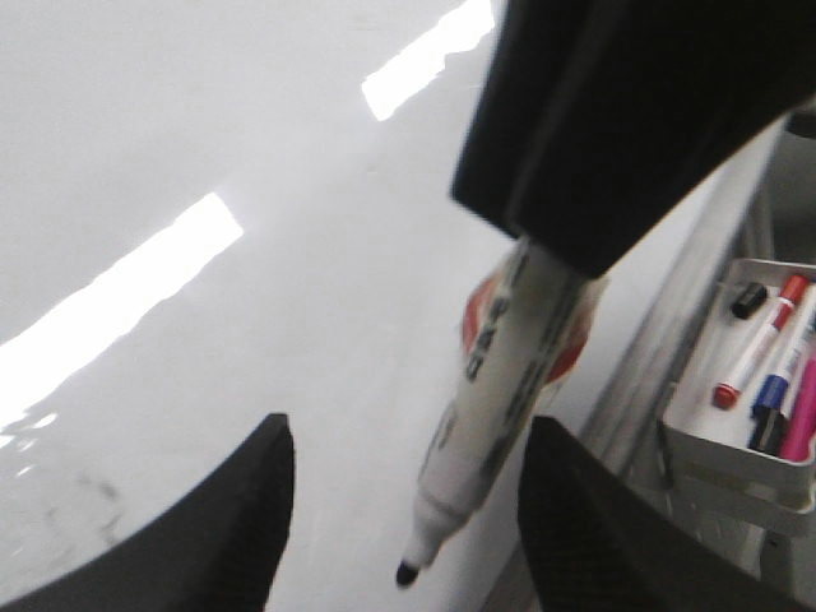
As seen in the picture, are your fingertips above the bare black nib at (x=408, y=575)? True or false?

True

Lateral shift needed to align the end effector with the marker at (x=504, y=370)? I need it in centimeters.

1.9 centimeters right

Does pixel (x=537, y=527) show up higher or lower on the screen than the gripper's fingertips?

Lower

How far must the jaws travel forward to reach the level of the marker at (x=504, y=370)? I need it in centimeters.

About 1.3 centimeters

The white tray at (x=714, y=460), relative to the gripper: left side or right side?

Right

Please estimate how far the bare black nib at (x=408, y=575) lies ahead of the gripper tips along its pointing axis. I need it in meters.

About 0.022 meters

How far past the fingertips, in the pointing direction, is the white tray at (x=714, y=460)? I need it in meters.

About 0.233 meters

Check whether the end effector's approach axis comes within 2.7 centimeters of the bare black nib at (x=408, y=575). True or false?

False

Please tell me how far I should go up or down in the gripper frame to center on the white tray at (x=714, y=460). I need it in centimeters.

17.3 centimeters down

